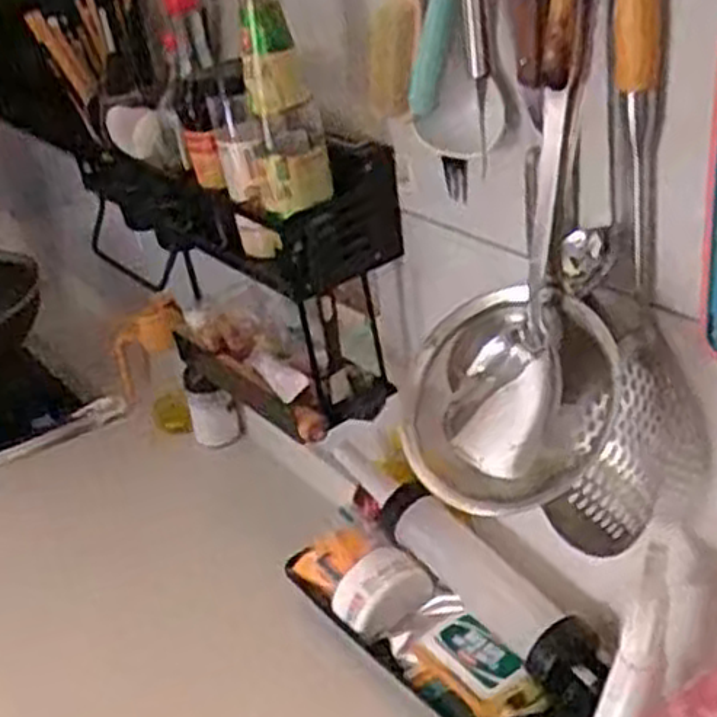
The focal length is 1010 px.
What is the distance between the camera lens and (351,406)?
0.943m

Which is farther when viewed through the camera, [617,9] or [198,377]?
[198,377]

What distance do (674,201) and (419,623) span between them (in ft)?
1.588

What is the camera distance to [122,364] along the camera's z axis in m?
1.360

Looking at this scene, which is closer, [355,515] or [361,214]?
[361,214]

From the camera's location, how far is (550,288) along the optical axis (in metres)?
0.682

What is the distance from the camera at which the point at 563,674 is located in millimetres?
827

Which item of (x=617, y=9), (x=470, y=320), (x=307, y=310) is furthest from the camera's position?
(x=307, y=310)

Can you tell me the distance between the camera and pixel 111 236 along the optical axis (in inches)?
47.52

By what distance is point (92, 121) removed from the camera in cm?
106.9

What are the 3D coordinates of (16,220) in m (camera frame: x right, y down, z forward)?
(-0.594, -0.239, 1.764)

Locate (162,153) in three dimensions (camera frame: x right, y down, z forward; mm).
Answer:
(-204, -212, 1054)

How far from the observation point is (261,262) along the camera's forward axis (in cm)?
91.8

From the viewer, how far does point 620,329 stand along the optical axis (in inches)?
28.16

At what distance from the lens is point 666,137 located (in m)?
0.627

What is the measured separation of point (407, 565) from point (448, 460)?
30.3 cm

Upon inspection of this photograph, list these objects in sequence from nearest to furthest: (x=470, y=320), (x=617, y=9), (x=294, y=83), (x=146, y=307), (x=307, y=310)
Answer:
(x=617, y=9), (x=470, y=320), (x=294, y=83), (x=307, y=310), (x=146, y=307)

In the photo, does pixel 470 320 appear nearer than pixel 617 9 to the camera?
No

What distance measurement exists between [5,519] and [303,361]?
60.9cm

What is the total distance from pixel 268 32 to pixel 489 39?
9.55 inches

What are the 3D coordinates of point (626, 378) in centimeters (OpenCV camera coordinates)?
(19.4, 1.5, 72.8)

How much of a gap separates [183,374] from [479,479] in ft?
2.171

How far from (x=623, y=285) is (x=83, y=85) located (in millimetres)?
717
